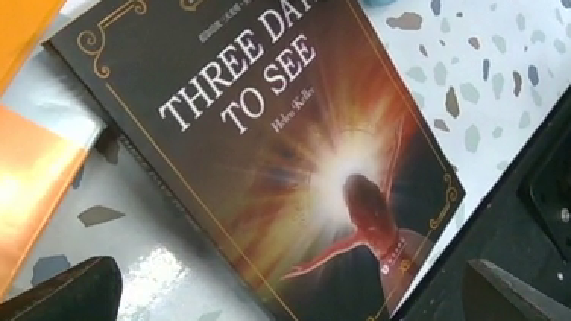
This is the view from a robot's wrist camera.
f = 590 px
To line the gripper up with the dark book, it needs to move 0.8 in left.
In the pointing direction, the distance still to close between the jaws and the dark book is 4.7 in.
